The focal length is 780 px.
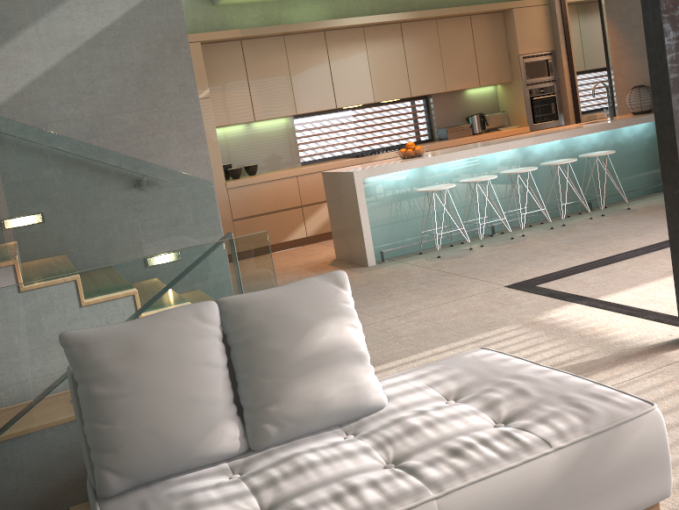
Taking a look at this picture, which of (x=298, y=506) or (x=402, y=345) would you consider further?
(x=402, y=345)

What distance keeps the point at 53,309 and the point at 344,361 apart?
45.0 inches

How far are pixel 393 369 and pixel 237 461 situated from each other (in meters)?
1.89

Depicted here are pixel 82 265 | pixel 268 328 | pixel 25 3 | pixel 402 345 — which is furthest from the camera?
pixel 25 3

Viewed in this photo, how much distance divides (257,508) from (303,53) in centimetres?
765

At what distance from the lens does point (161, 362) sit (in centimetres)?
241

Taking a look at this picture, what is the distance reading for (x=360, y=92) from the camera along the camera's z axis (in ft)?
31.1

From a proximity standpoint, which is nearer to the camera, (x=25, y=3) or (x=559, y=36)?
(x=25, y=3)

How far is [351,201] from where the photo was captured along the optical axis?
7283mm

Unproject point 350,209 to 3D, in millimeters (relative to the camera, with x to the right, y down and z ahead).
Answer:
(105, -434, 7345)

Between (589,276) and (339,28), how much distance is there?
502 cm

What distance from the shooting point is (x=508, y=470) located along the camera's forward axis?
6.95 ft

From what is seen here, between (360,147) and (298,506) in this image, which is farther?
(360,147)

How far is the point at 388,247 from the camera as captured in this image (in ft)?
24.6

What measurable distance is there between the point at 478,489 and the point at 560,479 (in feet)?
0.86

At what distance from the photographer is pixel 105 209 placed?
16.5 feet

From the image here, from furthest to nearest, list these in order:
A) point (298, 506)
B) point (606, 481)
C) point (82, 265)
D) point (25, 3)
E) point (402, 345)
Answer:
point (25, 3) → point (82, 265) → point (402, 345) → point (606, 481) → point (298, 506)

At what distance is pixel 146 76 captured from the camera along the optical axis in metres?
6.31

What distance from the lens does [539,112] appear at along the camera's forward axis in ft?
33.7

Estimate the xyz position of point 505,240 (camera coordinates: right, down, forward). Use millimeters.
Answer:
(1602, -144, 7418)

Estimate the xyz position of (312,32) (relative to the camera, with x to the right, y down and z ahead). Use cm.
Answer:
(-32, -268, 920)

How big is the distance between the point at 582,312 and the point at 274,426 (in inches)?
109

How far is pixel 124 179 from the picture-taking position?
5.05m
